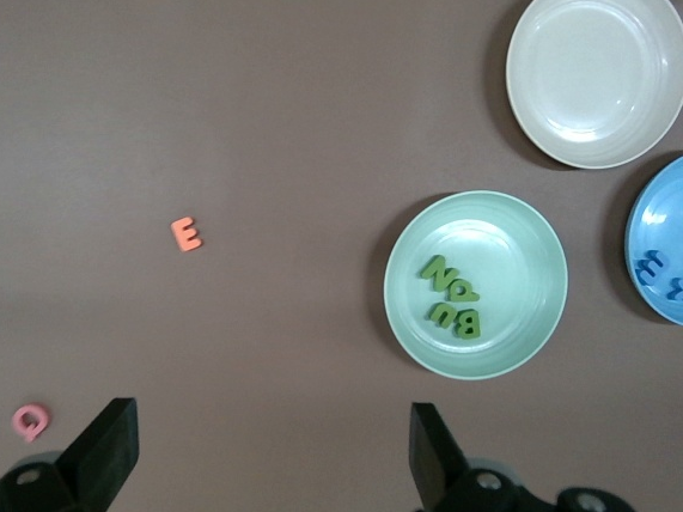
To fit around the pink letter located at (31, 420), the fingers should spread 3.9cm.
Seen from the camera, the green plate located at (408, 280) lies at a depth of 49.2cm.
